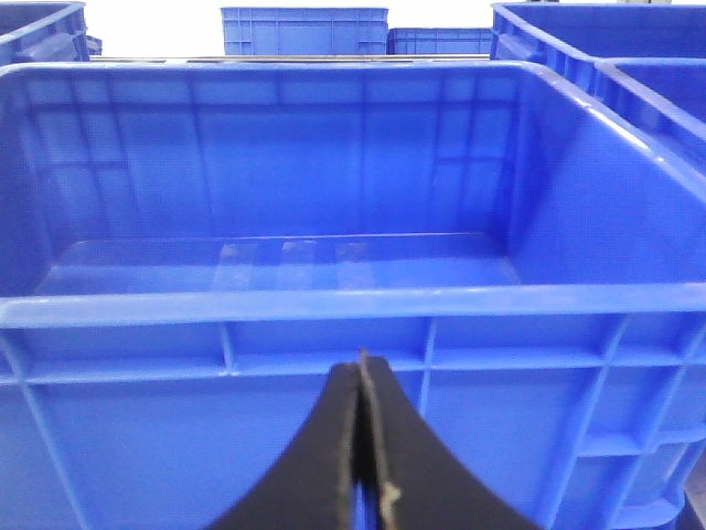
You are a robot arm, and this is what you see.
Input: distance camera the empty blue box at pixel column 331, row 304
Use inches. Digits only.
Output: 6.6
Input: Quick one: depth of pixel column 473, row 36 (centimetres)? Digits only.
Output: 125.4
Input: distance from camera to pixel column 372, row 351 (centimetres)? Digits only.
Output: 18.0
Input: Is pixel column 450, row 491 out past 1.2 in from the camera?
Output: Yep
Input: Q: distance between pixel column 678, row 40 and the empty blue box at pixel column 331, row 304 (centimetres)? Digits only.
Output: 68.6
